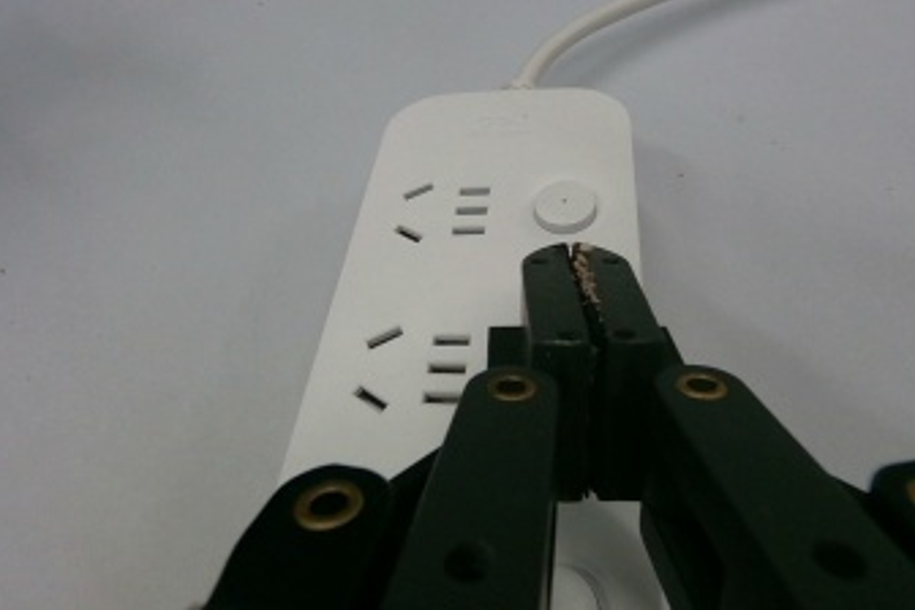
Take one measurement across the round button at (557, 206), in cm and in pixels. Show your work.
Physical size ≈ 1.3 cm
Edges: (535, 206), (595, 206)
Size in the image = 595 - 535 = 60 px
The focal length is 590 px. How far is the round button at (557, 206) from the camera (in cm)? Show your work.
Depth = focal length * physical size / size in the image = 590 * 1.3 / 60 = 12.8 cm
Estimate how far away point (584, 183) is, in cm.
13.7
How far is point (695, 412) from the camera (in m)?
0.067
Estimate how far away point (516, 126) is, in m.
0.152
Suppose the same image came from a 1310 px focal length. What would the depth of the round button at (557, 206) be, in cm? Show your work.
Depth = focal length * physical size / size in the image = 1310 * 1.3 / 60 = 28.4 cm
